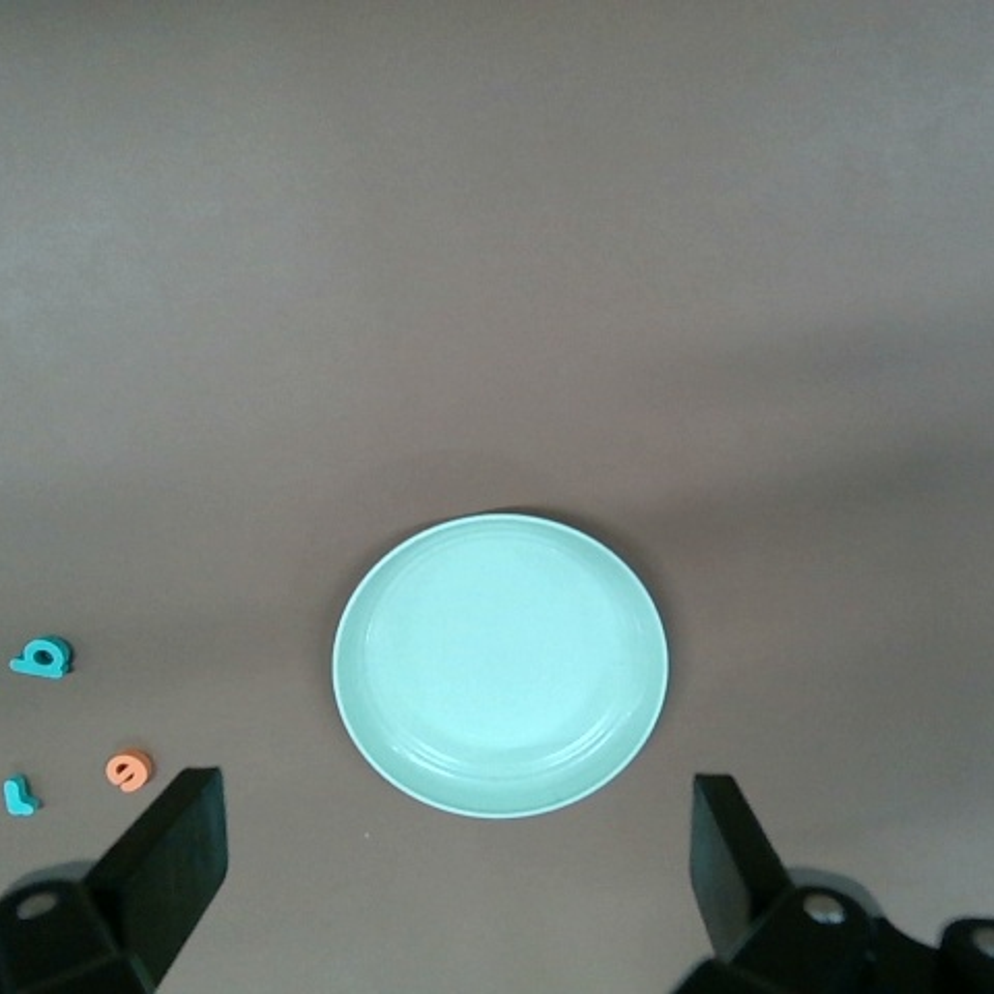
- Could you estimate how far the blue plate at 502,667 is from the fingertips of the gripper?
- I estimate 0.337 meters.
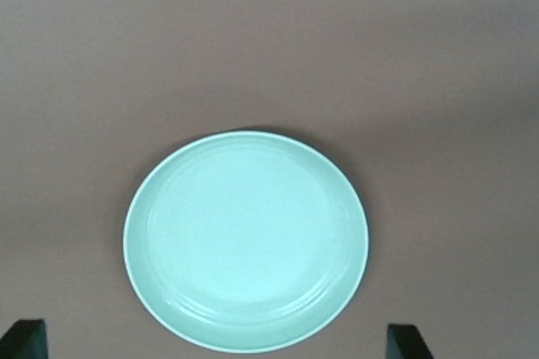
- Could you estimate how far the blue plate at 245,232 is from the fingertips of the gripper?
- I estimate 0.329 meters.
